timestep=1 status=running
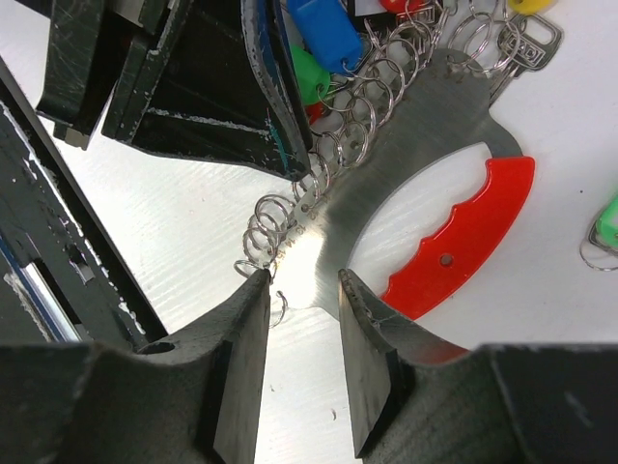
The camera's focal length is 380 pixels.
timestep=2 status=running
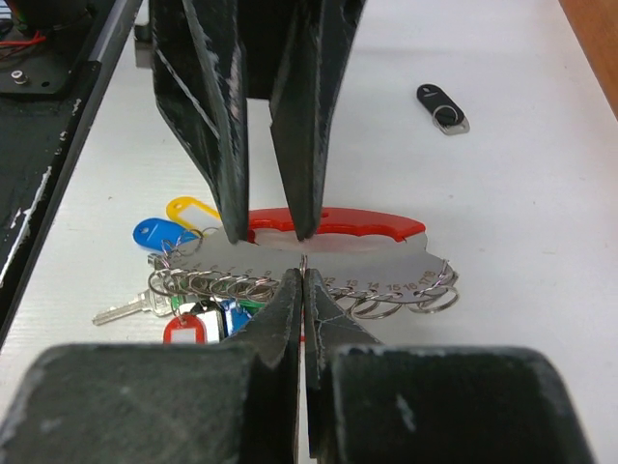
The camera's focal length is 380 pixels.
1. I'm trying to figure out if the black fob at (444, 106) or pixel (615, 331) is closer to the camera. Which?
Pixel (615, 331)
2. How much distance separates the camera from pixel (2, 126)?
Approximately 11.1 inches
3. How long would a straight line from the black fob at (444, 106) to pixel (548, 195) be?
Approximately 3.9 inches
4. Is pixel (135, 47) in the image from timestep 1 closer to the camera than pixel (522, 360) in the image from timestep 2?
Nope
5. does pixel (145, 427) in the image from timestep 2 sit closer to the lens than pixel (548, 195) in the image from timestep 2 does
Yep
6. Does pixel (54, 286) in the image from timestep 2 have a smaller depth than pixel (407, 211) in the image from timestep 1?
Nope
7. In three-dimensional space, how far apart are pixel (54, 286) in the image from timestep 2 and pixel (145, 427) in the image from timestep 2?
Approximately 9.4 inches
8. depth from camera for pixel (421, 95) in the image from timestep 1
Approximately 6.9 inches
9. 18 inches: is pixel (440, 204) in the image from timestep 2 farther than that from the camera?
Nope
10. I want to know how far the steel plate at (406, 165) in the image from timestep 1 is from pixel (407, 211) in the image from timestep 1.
Approximately 0.9 inches
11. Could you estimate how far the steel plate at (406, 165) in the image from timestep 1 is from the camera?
Approximately 7.2 inches
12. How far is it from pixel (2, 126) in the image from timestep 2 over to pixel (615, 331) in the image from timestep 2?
Approximately 17.1 inches
